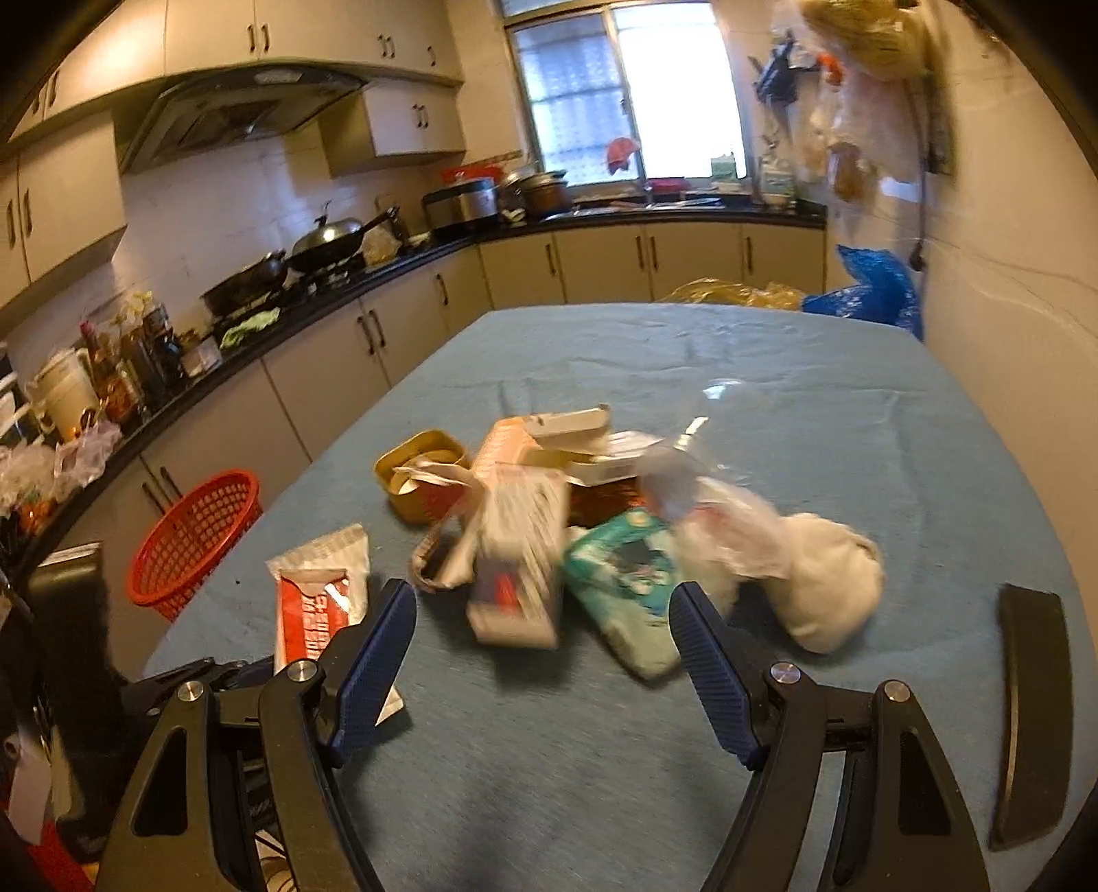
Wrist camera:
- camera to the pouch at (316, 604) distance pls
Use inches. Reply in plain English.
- The pouch at (316, 604) is at a depth of 7.5 in.
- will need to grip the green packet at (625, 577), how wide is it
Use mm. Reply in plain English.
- The width of the green packet at (625, 577) is 46 mm.
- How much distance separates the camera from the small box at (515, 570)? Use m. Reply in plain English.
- From the viewpoint of this photo, the small box at (515, 570) is 0.178 m away.
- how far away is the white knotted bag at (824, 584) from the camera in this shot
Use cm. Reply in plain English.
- Looking through the camera, the white knotted bag at (824, 584) is about 15.1 cm away.
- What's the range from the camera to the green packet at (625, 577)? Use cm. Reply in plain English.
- The green packet at (625, 577) appears at a camera distance of 18.3 cm.
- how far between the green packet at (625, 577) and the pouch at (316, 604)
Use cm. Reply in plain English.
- The straight-line distance between the green packet at (625, 577) and the pouch at (316, 604) is 15.8 cm.
